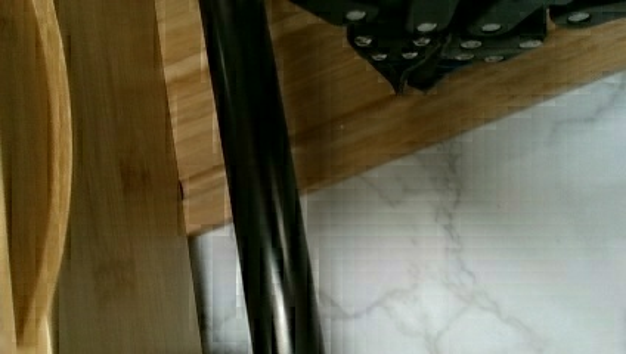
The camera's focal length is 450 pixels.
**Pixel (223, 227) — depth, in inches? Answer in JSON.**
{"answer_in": 8.7}

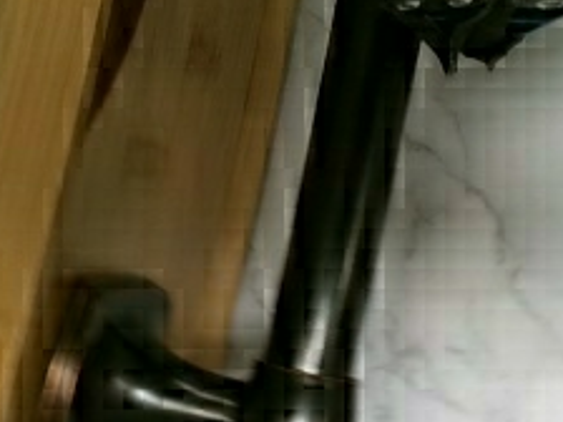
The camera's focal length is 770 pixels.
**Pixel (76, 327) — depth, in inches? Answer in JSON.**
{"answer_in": 5.9}

